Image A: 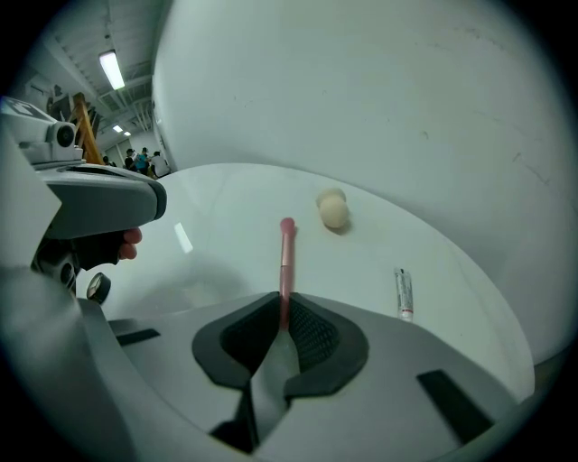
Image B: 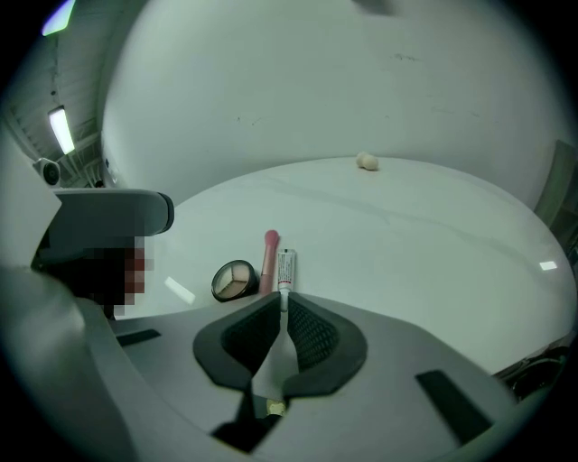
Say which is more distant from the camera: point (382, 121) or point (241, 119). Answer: Point (241, 119)
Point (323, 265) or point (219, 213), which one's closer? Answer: Point (323, 265)
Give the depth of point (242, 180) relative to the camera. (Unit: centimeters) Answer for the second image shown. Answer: 46.3 centimetres
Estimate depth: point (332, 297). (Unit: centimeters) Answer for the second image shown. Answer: 12.3 centimetres
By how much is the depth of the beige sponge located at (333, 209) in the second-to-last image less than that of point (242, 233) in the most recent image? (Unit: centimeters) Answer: 5.7 centimetres
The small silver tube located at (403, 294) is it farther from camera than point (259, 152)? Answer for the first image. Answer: No
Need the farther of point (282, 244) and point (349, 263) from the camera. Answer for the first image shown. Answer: Point (282, 244)
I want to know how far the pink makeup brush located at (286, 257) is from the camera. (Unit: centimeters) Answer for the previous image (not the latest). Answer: 14.6 centimetres
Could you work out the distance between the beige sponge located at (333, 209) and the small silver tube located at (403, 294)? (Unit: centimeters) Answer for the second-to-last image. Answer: 12.1 centimetres
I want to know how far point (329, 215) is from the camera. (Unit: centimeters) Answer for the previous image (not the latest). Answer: 16.1 centimetres
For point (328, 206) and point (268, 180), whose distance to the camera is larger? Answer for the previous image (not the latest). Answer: Point (268, 180)
